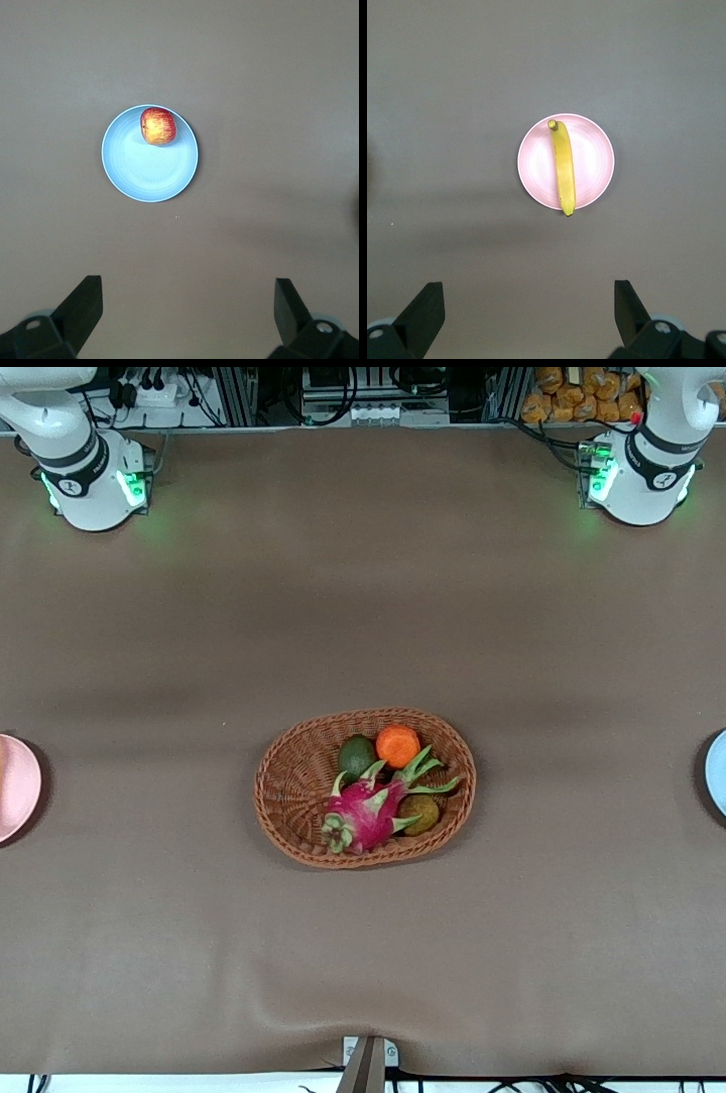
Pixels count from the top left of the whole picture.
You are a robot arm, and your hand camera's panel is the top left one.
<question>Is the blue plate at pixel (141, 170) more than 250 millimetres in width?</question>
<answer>No.</answer>
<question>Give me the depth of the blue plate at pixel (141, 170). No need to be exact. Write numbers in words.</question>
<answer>Six hundred twenty-five millimetres.</answer>
